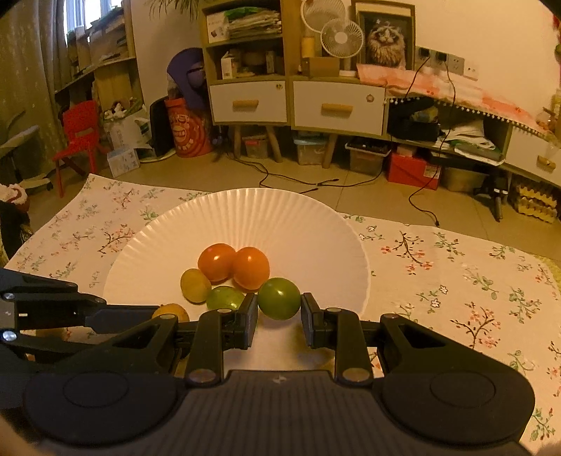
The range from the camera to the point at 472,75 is seventy-six centimetres.
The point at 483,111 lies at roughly sixty-six centimetres from the camera.
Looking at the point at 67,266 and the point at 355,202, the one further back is the point at 355,202.
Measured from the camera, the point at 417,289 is twenty centimetres away.
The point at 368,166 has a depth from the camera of one hundred four centimetres.
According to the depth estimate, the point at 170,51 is one hundred nineteen centimetres from the camera.
